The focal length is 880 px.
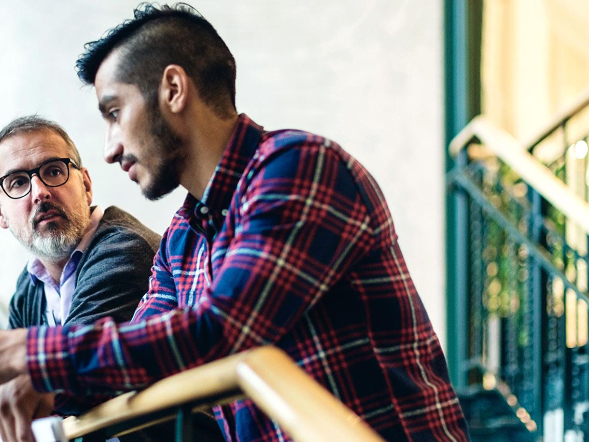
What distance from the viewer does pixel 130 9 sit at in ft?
16.0

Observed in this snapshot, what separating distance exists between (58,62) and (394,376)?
3.83 meters

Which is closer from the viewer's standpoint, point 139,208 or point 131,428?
point 131,428

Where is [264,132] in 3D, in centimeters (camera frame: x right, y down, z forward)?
(-5, -16, 164)

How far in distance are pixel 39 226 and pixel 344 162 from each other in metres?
1.12

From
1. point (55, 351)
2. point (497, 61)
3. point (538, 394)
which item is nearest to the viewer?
point (55, 351)

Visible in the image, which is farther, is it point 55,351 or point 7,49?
point 7,49

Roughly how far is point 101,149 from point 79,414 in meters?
3.31

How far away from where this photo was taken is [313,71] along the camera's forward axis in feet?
16.9

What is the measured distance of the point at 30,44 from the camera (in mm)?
4791

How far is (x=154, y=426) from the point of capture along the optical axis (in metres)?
1.90

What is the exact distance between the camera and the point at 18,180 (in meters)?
2.30

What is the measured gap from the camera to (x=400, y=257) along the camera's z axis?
1527mm

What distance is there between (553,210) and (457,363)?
1092mm

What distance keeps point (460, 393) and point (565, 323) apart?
3.59 feet

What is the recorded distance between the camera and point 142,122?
1636mm

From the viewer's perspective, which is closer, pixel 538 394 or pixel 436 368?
pixel 436 368

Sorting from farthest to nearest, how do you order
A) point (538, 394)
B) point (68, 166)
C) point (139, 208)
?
point (139, 208)
point (538, 394)
point (68, 166)

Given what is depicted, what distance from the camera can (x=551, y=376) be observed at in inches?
156

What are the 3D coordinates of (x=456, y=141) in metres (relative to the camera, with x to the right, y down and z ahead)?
(0.87, -0.42, 4.73)

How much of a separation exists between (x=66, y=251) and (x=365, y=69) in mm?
3231

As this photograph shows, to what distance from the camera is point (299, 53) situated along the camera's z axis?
5.14 m

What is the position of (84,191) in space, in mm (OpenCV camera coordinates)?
(-565, -79, 2383)
